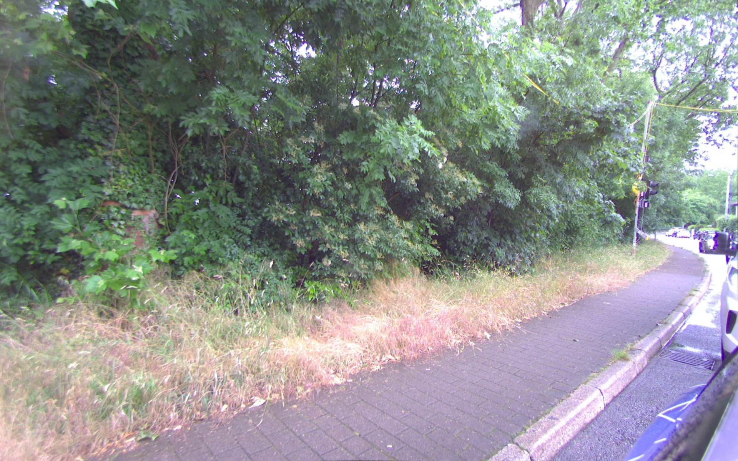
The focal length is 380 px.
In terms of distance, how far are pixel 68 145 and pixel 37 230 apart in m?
0.84

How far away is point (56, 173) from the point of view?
338 cm

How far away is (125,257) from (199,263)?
84cm

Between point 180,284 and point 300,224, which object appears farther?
point 300,224

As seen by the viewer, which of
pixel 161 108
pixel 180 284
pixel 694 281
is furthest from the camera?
pixel 694 281

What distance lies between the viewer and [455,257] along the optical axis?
827 cm

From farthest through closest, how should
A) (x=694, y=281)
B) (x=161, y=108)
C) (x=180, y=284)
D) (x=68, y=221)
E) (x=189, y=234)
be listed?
(x=694, y=281) → (x=189, y=234) → (x=180, y=284) → (x=161, y=108) → (x=68, y=221)

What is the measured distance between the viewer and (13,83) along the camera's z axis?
122 inches

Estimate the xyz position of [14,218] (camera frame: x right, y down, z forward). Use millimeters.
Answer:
(-3023, -67, 3294)

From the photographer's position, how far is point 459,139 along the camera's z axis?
18.1 feet

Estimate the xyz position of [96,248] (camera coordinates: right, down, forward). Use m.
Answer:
(-2.39, 0.20, 3.41)

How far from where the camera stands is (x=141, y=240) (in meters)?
3.99

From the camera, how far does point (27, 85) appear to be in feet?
11.5

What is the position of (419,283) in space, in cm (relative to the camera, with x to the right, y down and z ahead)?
(100, 102, 697)

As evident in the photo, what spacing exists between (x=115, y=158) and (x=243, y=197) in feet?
5.28

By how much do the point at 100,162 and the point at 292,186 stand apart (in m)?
2.08

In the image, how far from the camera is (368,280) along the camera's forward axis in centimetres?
579

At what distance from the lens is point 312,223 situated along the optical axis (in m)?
4.77

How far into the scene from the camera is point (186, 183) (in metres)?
4.77

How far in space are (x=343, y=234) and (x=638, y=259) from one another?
11.5 meters

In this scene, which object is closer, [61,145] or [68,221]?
[68,221]

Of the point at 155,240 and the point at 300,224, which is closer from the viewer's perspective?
the point at 155,240

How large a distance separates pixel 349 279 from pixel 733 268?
14.4 ft
